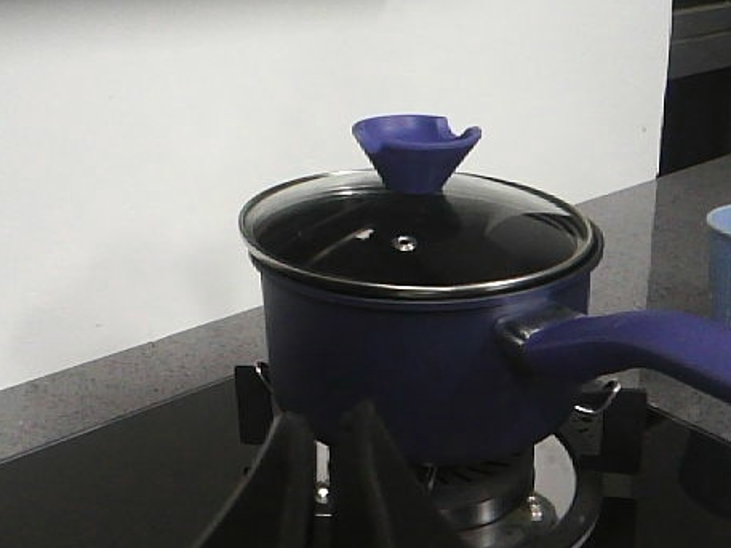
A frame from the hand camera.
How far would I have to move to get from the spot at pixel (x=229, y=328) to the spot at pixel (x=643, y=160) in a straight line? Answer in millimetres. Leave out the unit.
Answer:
581
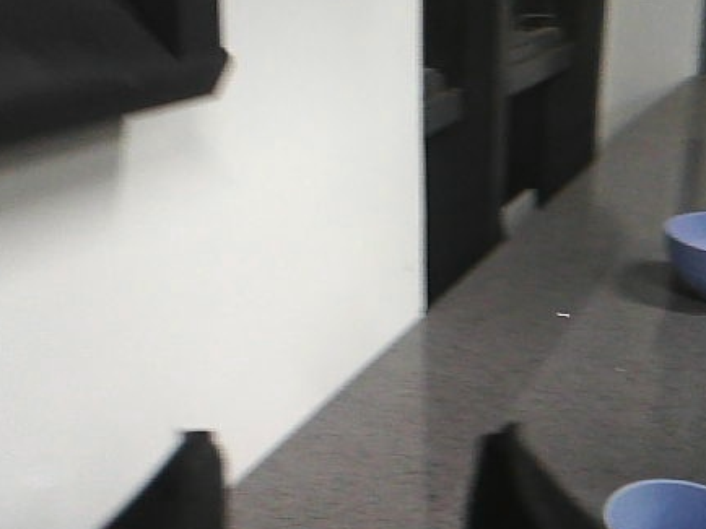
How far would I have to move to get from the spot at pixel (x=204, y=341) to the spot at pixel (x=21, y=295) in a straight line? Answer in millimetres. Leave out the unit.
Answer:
160
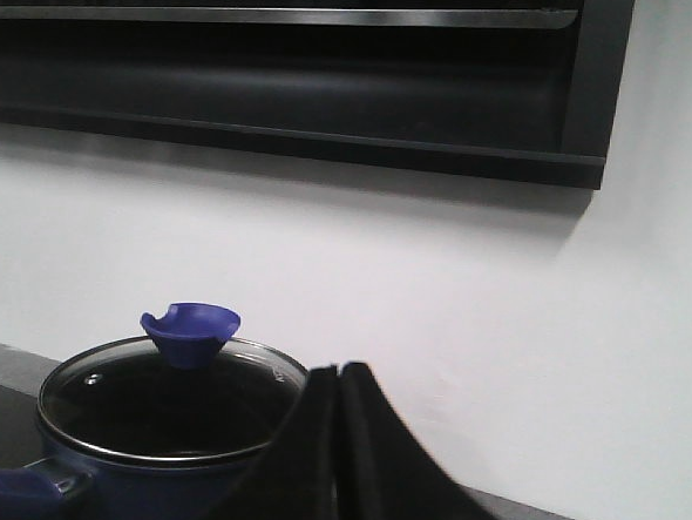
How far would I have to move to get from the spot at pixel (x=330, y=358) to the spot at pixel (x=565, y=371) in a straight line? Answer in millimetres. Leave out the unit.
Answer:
238
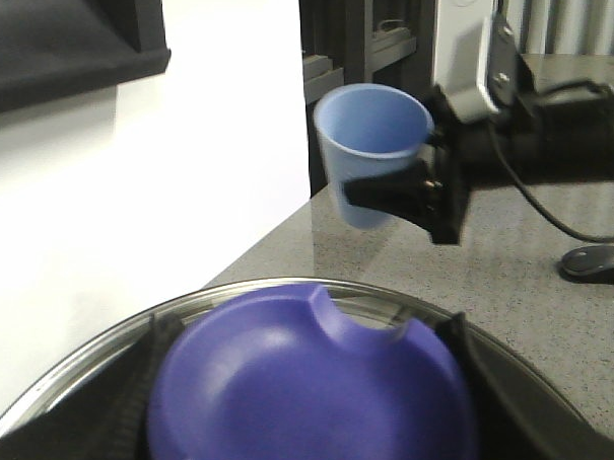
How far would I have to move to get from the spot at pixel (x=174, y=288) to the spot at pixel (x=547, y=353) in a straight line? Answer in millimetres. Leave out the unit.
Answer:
444
